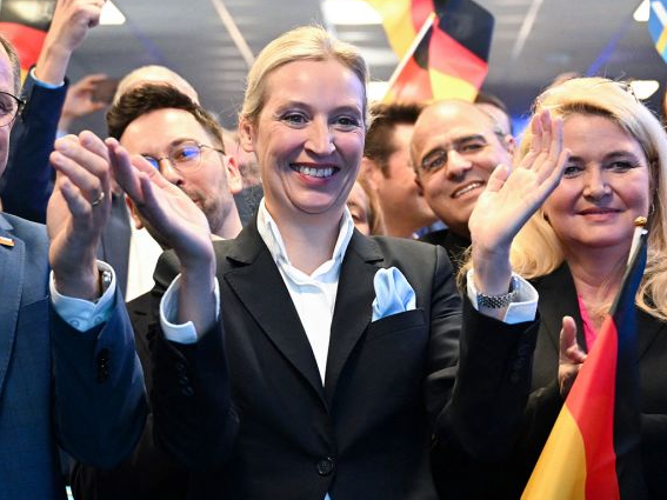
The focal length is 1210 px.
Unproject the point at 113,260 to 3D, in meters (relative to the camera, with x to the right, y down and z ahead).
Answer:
(-0.56, 0.03, 3.06)

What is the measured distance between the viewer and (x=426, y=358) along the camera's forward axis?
2.07m

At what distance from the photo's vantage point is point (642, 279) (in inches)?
91.3

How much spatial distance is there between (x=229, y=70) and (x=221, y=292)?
1034 centimetres

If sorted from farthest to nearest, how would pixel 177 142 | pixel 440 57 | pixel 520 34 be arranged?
pixel 520 34 → pixel 440 57 → pixel 177 142

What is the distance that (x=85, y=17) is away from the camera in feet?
9.91

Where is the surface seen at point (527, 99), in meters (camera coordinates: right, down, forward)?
(2.26, -1.75, 14.05)

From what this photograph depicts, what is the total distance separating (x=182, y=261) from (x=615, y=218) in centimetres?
92

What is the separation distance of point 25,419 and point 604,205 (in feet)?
3.80

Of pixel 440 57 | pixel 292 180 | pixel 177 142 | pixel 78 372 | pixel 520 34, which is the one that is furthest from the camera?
pixel 520 34

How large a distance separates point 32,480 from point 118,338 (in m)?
0.26

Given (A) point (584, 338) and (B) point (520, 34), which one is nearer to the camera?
(A) point (584, 338)

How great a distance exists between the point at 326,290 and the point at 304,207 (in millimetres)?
152

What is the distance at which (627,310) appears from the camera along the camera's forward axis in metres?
2.00

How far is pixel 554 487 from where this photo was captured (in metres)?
1.91

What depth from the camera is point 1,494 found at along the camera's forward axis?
1.80m

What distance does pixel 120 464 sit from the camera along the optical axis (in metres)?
2.02

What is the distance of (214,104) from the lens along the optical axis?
13.7 metres

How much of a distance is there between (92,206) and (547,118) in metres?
0.80

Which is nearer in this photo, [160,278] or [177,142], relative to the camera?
[160,278]

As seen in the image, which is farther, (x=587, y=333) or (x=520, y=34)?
(x=520, y=34)

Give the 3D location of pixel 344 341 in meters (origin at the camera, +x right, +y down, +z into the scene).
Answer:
(0.02, 0.15, 2.01)

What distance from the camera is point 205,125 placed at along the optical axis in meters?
3.52
